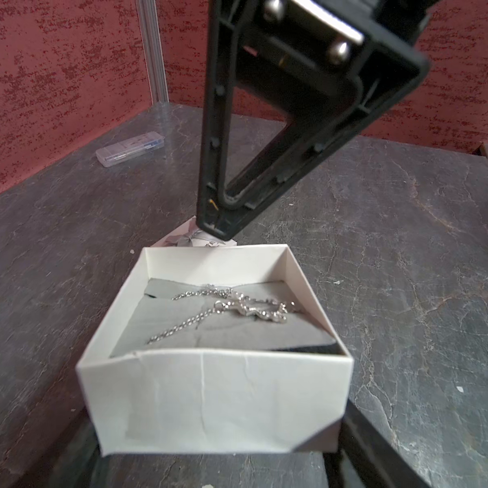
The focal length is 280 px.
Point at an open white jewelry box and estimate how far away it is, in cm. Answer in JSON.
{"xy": [209, 401], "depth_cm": 7.2}
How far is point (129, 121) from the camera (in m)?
0.639
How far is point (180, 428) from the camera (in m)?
0.073
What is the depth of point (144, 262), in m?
0.132
